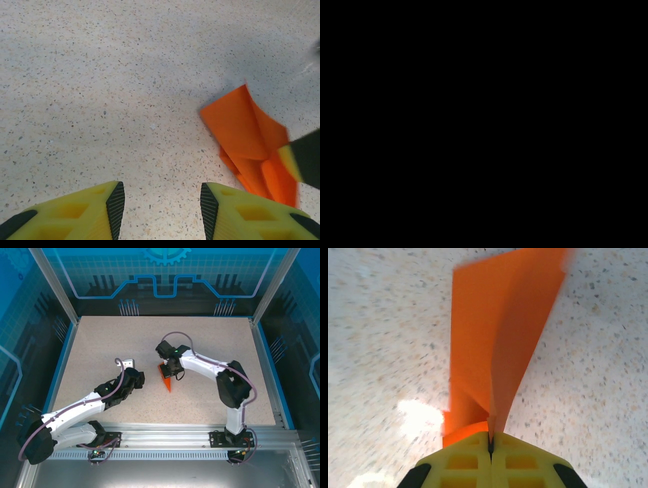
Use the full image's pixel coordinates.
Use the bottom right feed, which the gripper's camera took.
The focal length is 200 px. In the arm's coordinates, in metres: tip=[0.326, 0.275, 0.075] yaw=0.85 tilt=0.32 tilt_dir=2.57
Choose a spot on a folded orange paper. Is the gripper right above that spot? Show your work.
Folded orange paper: at (498, 328)
Where the gripper would land: (495, 401)
Gap right in the picture ≈ 0.002 m
Gap up in the picture ≈ 0.057 m
Picture right, in the arm's axes = (cos(yaw), sin(yaw)) = (cos(0.85), sin(0.85)) = (0.660, 0.751)
Picture up, in the arm's axes = (-sin(yaw), cos(yaw)) = (-0.751, 0.660)
Move = gap right × picture right + gap up × picture up = 0.002 × (0.660, 0.751) + 0.057 × (-0.751, 0.660) = (-0.041, 0.039) m
Target = tip + move = (0.326, 0.275) + (-0.041, 0.039) = (0.285, 0.314) m
Distance to move = √((-0.041)² + 0.039²) = 0.057 m
Lined up (within 0.02 m)? 0.057 ≥ 0.02, so no
